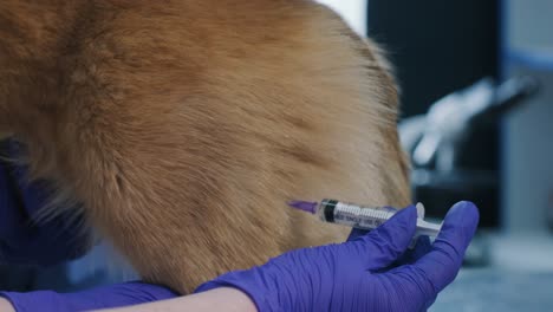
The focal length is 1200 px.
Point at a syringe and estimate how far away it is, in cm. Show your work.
Location: (362, 215)
Edge pixels: (288, 205), (441, 226)
Apparent size = √((441 - 288)² + (226 - 205)²) = 154 px
Actual size ≈ 11.5 cm
Depth = focal length × actual size / apparent size = 1200 × 11.5 / 154 = 89.6 cm
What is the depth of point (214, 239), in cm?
89.0
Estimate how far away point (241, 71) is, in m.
0.904
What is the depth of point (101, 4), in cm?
93.7
